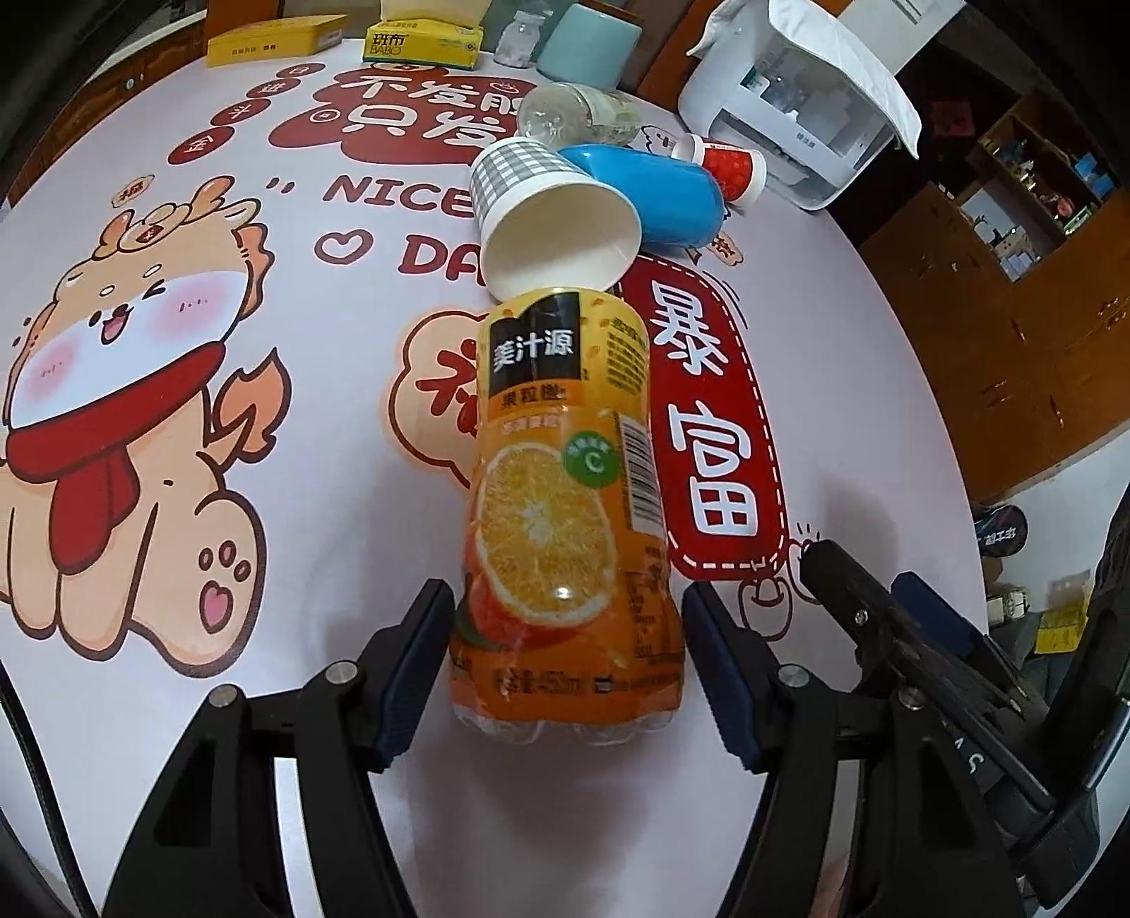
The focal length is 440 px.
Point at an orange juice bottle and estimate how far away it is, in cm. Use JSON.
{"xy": [566, 626], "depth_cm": 8.8}
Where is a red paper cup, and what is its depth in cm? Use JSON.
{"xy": [739, 170], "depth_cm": 30.7}
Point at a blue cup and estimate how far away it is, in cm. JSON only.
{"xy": [676, 199], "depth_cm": 21.3}
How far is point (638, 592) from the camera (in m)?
0.095
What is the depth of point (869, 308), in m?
0.437
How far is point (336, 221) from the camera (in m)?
0.178
